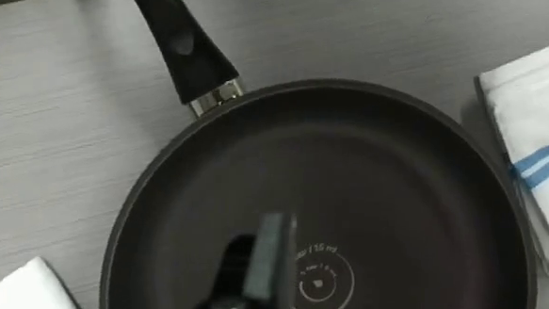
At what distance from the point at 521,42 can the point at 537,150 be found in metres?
0.09

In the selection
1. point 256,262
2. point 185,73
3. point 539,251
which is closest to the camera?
point 256,262

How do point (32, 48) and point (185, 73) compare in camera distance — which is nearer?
point (185, 73)

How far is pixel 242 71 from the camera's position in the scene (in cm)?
52.6

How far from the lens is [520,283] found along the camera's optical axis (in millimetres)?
476

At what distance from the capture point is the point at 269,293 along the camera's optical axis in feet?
0.40

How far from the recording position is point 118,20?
20.59 inches

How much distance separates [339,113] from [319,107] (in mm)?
16

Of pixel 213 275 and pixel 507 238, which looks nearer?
pixel 507 238

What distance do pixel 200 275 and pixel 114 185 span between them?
0.09 m

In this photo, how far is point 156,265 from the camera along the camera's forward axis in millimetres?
519

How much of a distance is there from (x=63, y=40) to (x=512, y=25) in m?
0.34

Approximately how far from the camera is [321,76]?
1.731 feet

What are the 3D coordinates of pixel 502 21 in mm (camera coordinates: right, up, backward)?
(178, 104, -525)

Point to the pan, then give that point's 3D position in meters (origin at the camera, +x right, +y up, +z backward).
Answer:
(368, 197), at (0.072, -0.033, -0.523)

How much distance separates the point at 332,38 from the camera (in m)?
0.53

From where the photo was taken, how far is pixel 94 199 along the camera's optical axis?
21.02 inches

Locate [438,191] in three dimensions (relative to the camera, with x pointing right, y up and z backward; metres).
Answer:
(0.122, -0.028, -0.505)
